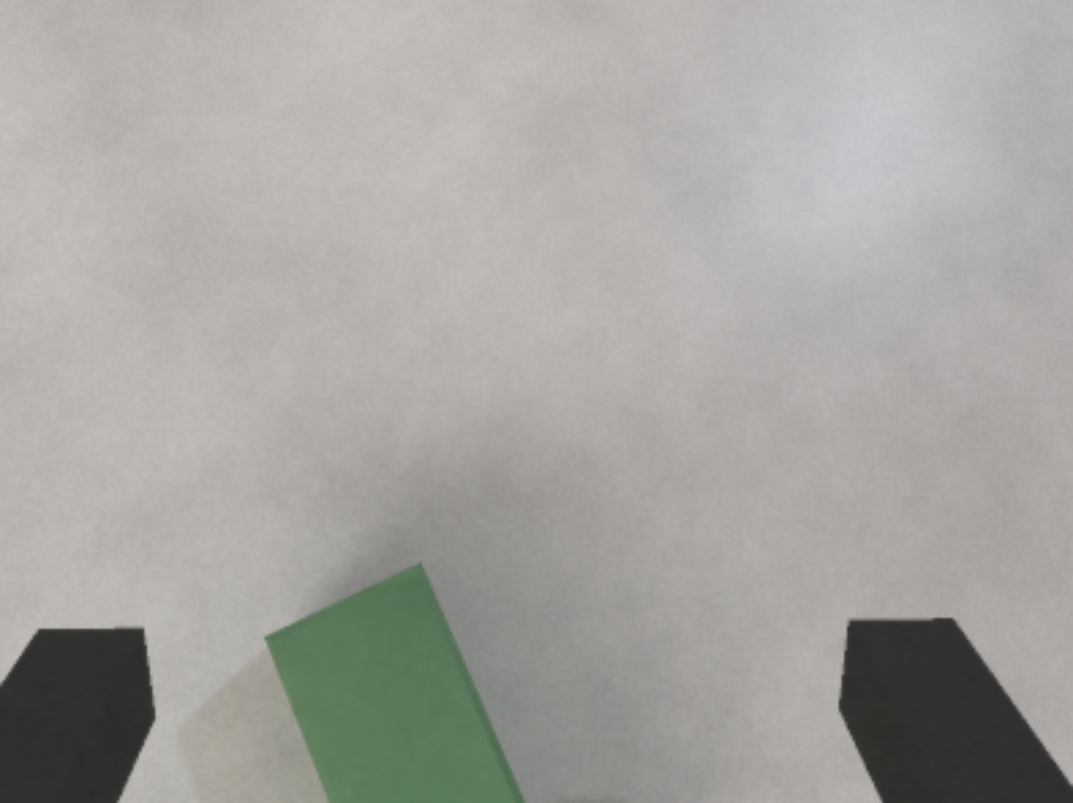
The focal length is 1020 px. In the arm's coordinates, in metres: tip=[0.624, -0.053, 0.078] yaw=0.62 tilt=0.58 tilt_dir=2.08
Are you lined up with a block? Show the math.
Block: pixel (418, 771)
Where the gripper would land: (476, 636)
Offset right in the image ≈ -0.009 m
Offset up in the image ≈ -0.014 m
Image right, in the arm's axes = (cos(yaw), sin(yaw)) = (cos(0.62), sin(0.62)) = (0.814, 0.581)
Image up, in the arm's axes = (-sin(yaw), cos(yaw)) = (-0.581, 0.814)
Move = offset right × image right + offset up × image up = -0.009 × (0.814, 0.581) + (-0.014) × (-0.581, 0.814) = (0.001, -0.017) m
Goal = tip + move = (0.624, -0.053) + (0.001, -0.017) = (0.625, -0.070) m
Length of the move = √(0.001² + (-0.017)²) = 0.017 m
Lined up (within 0.02 m)? 0.017 < 0.02, so yes
